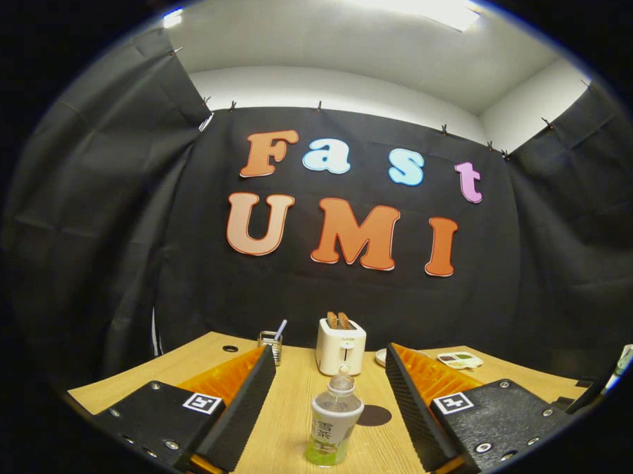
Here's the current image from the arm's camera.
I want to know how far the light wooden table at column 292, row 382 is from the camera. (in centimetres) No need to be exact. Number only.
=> 44
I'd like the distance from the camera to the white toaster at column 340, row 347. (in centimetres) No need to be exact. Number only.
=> 50
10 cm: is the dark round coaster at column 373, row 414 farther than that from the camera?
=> yes
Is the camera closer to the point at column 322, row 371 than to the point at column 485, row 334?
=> yes
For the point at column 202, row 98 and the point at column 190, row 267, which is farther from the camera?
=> point at column 202, row 98
